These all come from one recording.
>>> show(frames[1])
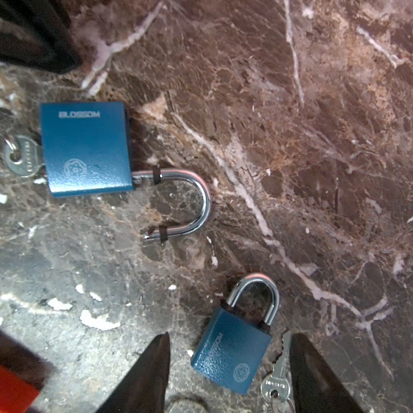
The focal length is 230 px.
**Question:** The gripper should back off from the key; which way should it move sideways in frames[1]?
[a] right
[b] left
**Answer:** [a]

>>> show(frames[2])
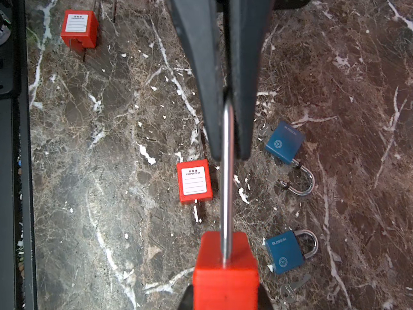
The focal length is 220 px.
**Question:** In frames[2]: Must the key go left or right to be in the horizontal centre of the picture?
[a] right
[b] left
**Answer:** [b]

